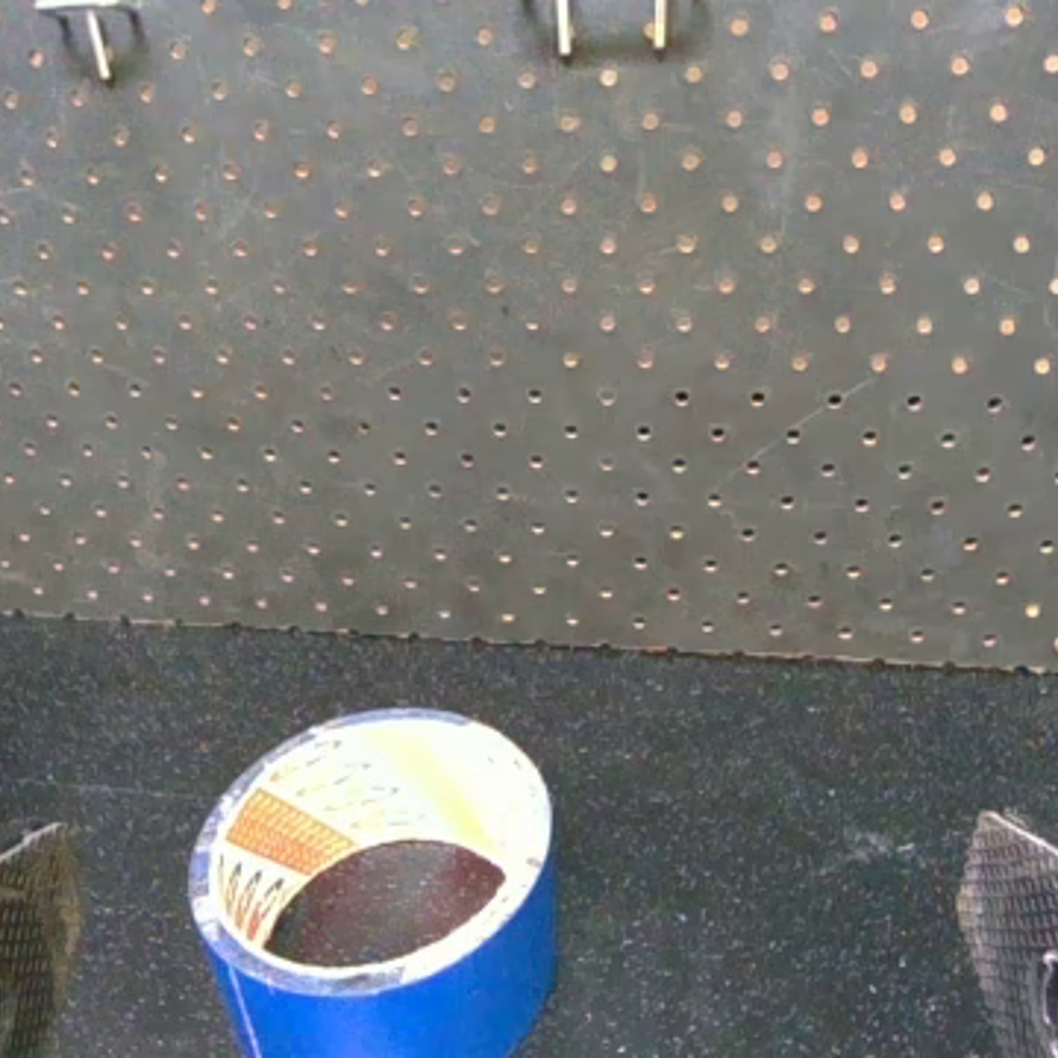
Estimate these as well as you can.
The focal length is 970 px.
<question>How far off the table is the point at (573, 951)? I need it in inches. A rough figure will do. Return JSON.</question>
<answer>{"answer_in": 0}</answer>
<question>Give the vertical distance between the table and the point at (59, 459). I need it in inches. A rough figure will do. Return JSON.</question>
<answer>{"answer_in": 3}</answer>
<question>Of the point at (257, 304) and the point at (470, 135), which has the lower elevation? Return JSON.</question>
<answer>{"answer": "point at (257, 304)"}</answer>
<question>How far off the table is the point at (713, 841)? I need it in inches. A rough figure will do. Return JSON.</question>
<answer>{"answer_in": 0}</answer>
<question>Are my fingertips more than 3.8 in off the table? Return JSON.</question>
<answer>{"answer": true}</answer>
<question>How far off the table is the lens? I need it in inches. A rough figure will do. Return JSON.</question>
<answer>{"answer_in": 9}</answer>
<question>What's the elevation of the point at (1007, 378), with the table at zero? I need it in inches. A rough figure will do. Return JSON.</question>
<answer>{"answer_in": 4}</answer>
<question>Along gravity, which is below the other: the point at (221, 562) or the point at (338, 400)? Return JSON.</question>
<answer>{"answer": "point at (221, 562)"}</answer>
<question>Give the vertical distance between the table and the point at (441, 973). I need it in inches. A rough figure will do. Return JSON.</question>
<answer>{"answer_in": 2}</answer>
